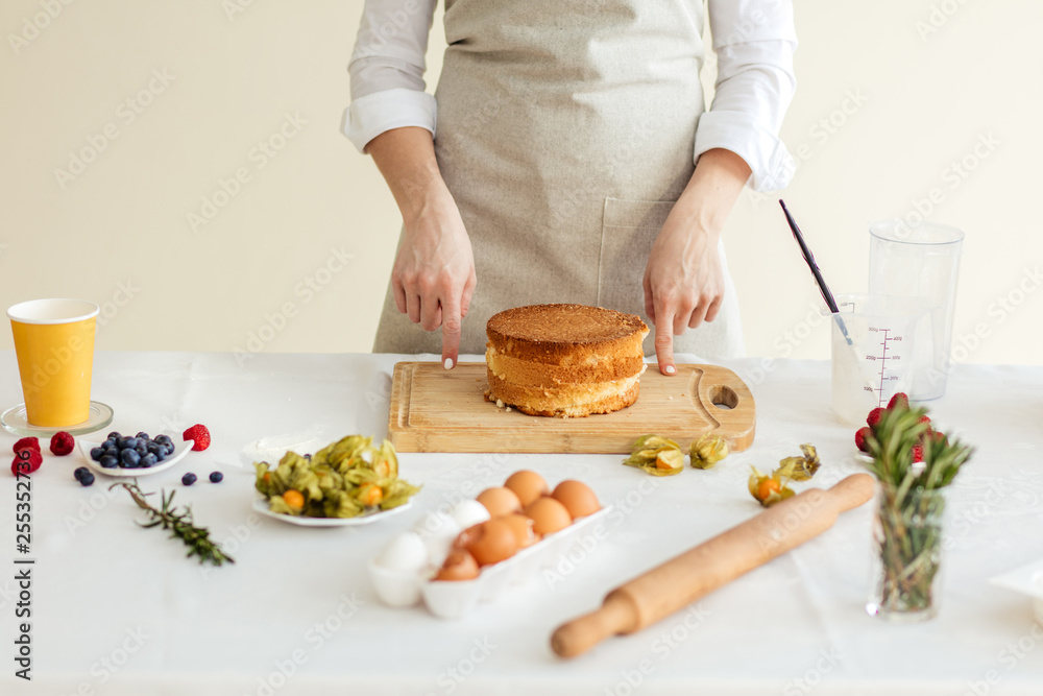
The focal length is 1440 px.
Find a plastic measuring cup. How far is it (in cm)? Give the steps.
Location: (923, 281)
Edges: (904, 222), (940, 396)
Size in pixels = √((940 - 904)² + (396 - 222)²) = 178 px
True size ≈ 19.0 cm
Depth = focal length · true size / size in pixels = 1440 · 19.0 / 178 = 153.7 cm
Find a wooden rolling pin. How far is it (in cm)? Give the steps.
Location: (710, 565)
Edges: (551, 646), (870, 480)
Size in pixels = √((870 - 551)² + (646 - 480)²) = 360 px
True size ≈ 27.4 cm
Depth = focal length · true size / size in pixels = 1440 · 27.4 / 360 = 109.6 cm
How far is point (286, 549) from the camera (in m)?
1.171
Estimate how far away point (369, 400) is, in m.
1.564
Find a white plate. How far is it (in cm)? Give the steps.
Location: (329, 521)
Edges: (253, 508), (408, 508)
Size in pixels = 408 - 253 = 155 px
True size ≈ 12.8 cm
Depth = focal length · true size / size in pixels = 1440 · 12.8 / 155 = 118.9 cm
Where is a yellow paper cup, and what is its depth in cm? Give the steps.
Location: (54, 359)
Edges: (51, 300), (58, 427)
Size in pixels = √((58 - 51)² + (427 - 300)²) = 127 px
True size ≈ 12.5 cm
Depth = focal length · true size / size in pixels = 1440 · 12.5 / 127 = 141.7 cm
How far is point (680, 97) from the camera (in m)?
1.773
